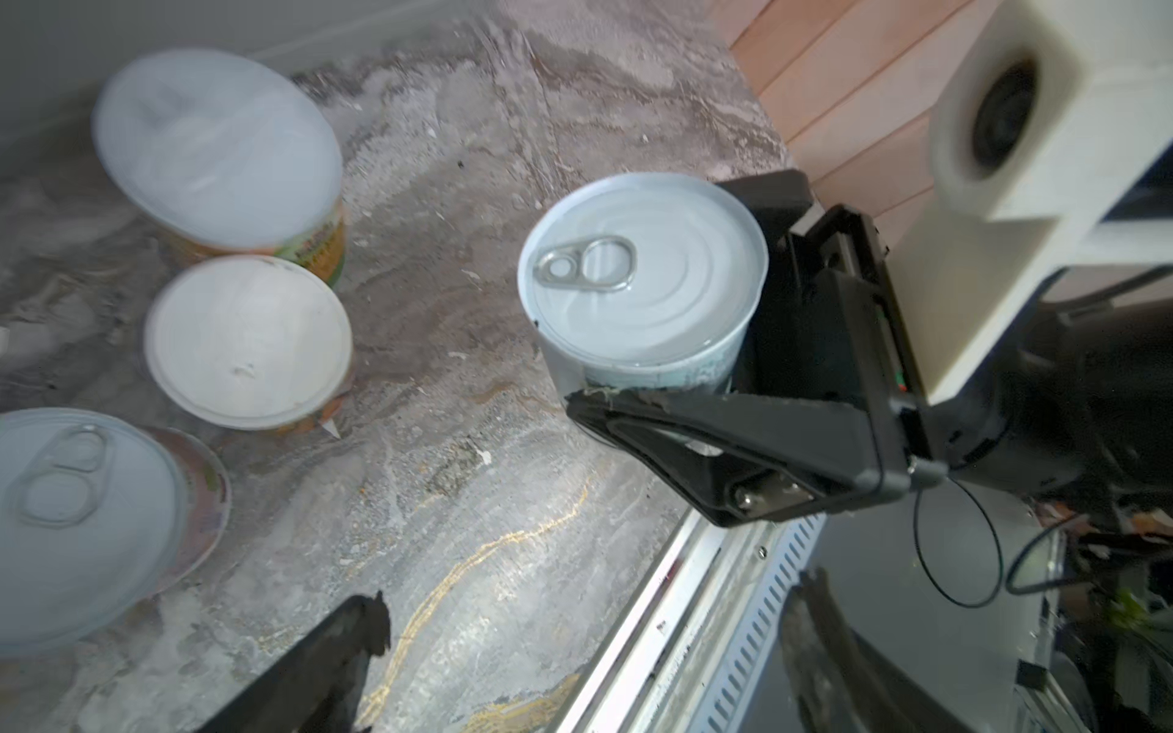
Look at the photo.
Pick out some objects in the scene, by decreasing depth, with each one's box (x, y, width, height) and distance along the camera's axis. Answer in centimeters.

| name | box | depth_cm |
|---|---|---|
| paper cup with lid | [144, 255, 209, 176] | 16.0 |
| paper cup with lid | [92, 49, 253, 236] | 15.8 |
| paper cup with lid | [517, 173, 250, 225] | 12.8 |

